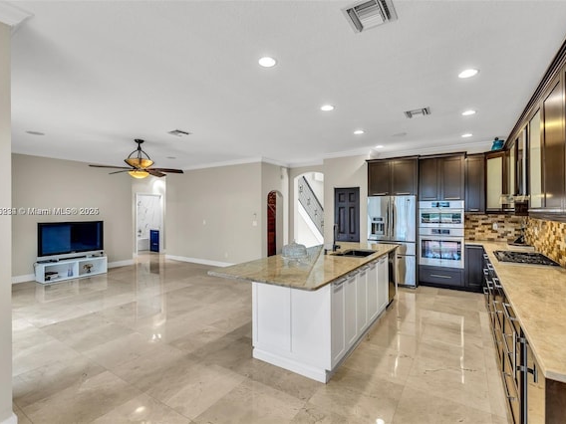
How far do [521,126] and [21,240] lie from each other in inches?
356

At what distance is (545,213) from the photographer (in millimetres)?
2463

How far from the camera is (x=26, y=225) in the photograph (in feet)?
20.8

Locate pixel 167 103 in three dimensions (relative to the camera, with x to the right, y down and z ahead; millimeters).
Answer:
(-1328, -1261, 3415)

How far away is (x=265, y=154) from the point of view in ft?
22.0

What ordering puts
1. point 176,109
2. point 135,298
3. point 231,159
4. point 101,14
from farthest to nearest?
point 231,159, point 135,298, point 176,109, point 101,14

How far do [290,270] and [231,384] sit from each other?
109 cm

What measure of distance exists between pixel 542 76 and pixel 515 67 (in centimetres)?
34

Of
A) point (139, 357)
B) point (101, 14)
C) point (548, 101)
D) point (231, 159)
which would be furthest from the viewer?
point (231, 159)

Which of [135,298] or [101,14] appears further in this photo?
[135,298]

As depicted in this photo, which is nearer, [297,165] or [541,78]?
[541,78]

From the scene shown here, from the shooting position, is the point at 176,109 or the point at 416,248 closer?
the point at 176,109

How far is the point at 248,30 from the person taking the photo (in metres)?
2.03

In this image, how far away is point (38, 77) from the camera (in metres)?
2.78

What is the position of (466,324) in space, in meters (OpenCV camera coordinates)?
(2.36, 1.45, 3.69)

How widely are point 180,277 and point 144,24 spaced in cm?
555

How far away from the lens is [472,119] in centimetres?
400

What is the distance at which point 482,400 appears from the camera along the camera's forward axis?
2.23 meters

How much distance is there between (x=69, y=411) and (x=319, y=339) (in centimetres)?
197

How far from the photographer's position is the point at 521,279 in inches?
92.1

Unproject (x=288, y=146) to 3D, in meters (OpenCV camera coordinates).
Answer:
(0.11, -1.30, 5.82)

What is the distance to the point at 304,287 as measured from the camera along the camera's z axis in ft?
7.02

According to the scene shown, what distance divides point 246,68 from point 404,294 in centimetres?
442
